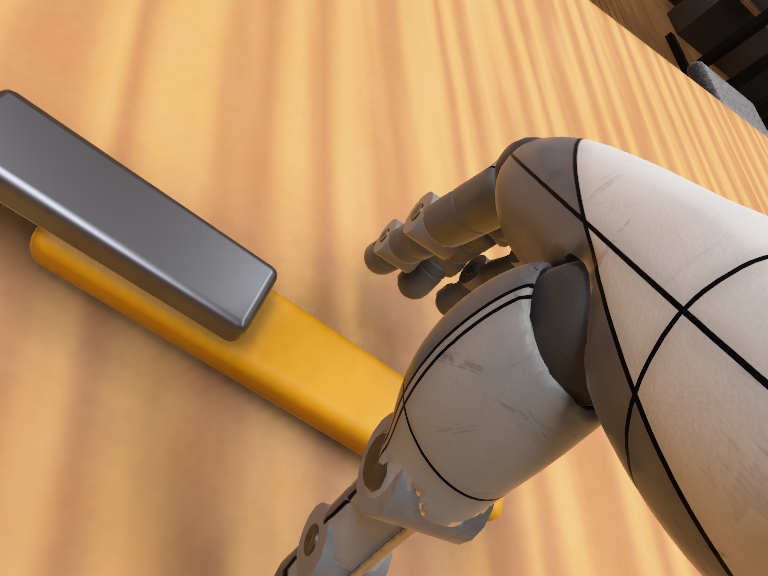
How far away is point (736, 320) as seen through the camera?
0.196 ft

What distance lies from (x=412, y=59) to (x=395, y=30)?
0.079 feet

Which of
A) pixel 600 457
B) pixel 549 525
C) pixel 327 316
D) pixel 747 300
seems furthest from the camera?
pixel 600 457

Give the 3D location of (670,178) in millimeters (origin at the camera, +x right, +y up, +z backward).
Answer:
(48, 18, -91)

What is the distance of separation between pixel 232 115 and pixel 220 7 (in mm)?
70

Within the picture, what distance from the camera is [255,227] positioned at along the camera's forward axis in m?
0.231

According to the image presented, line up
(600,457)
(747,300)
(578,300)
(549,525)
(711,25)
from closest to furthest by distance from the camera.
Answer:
(747,300) < (578,300) < (549,525) < (600,457) < (711,25)

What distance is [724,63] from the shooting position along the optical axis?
4717 millimetres

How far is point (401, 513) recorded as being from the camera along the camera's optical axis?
0.349 ft

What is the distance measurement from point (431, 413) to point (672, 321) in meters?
0.044

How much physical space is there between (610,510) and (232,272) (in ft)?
0.770

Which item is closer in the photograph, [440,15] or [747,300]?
[747,300]

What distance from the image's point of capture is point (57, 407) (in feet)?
0.530

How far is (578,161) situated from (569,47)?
20.40 inches

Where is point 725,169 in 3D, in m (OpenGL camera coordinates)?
(0.436, 0.151, -0.690)

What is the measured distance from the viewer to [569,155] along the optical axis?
109 millimetres

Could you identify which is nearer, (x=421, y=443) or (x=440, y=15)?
(x=421, y=443)

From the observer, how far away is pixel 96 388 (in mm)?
170

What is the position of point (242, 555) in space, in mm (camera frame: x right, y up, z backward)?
(-45, -86, -173)

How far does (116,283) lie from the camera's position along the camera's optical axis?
0.170 m

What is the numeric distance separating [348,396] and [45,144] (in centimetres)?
12.6

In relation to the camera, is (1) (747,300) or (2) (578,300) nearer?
(1) (747,300)

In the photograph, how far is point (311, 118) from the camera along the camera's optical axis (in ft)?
0.920
